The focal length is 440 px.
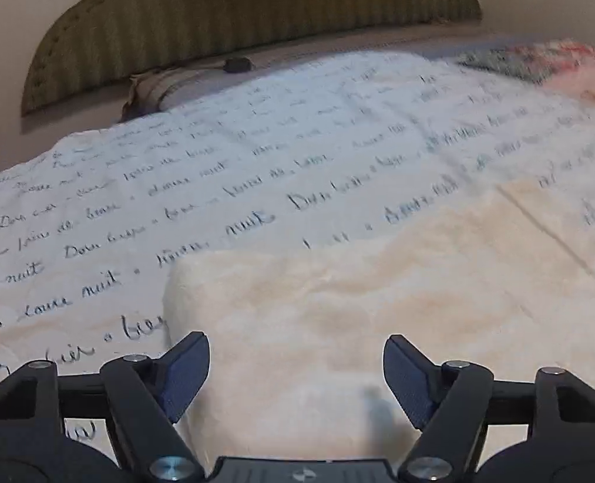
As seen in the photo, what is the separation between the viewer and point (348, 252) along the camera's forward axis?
28.6 cm

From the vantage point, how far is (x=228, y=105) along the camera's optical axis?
0.646 m

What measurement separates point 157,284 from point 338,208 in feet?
0.516

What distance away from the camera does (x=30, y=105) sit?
1.125 meters

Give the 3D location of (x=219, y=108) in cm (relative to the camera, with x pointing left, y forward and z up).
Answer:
(11.9, 63.7, 20.3)

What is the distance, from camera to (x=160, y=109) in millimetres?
999

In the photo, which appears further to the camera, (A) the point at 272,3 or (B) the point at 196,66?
(A) the point at 272,3

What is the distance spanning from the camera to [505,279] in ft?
0.814

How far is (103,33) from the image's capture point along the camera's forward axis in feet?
3.802

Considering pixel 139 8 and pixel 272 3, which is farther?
pixel 272 3

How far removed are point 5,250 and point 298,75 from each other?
55.6cm

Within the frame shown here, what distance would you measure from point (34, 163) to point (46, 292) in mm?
360

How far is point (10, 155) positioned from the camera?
3.881ft

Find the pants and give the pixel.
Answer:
(396, 290)

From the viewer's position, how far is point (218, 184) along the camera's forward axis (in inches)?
16.78

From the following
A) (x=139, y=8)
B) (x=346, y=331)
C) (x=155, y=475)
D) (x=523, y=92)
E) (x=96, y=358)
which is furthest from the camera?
(x=139, y=8)

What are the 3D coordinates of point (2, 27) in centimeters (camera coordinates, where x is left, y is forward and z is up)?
(92.0, 100.9, 66.2)

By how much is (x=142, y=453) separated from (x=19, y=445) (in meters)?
0.023
